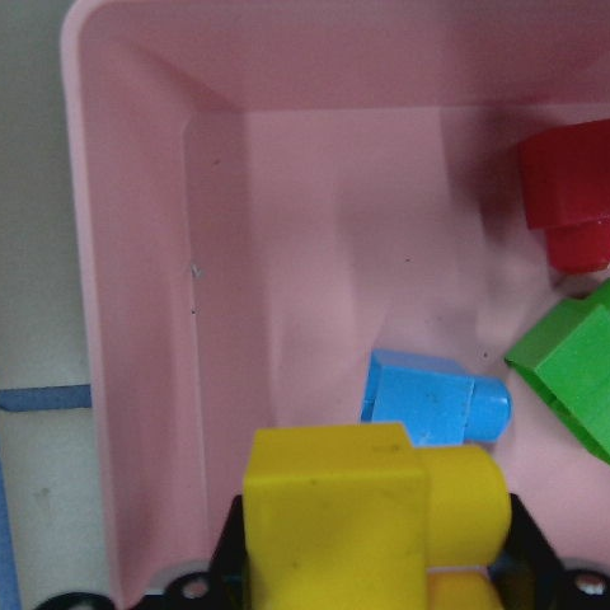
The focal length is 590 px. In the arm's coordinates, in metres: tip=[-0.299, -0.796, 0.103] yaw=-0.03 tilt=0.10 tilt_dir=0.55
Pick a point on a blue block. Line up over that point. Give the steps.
Blue block: pixel (447, 406)
Spot straight below the gripper: (382, 518)
Error right in the image ≈ 0.039 m
Error up in the image ≈ 0.013 m
Image right, in the arm's axes = (cos(yaw), sin(yaw)) = (cos(-0.03), sin(-0.03)) = (1.000, -0.030)
Image up, in the arm's axes = (-sin(yaw), cos(yaw)) = (0.030, 1.000)
Move = error right · image right + error up · image up = 0.039 · (1.000, -0.030) + 0.013 · (0.030, 1.000) = (0.039, 0.012) m
New position = tip + move = (-0.299, -0.796) + (0.039, 0.012) = (-0.260, -0.784) m
Length of the move = √(0.039² + 0.012²) = 0.041 m
Lined up before the move (within 0.02 m)? 0.041 ≥ 0.02, so no
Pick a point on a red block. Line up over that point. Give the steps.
Red block: pixel (575, 165)
Spot straight below the gripper: (382, 518)
Error right in the image ≈ 0.091 m
Error up in the image ≈ 0.107 m
Image right, in the arm's axes = (cos(yaw), sin(yaw)) = (cos(-0.03), sin(-0.03)) = (1.000, -0.030)
Image up, in the arm's axes = (-sin(yaw), cos(yaw)) = (0.030, 1.000)
Move = error right · image right + error up · image up = 0.091 · (1.000, -0.030) + 0.107 · (0.030, 1.000) = (0.094, 0.104) m
New position = tip + move = (-0.299, -0.796) + (0.094, 0.104) = (-0.205, -0.692) m
Length of the move = √(0.094² + 0.104²) = 0.140 m
Lined up before the move (within 0.02 m)? 0.140 ≥ 0.02, so no
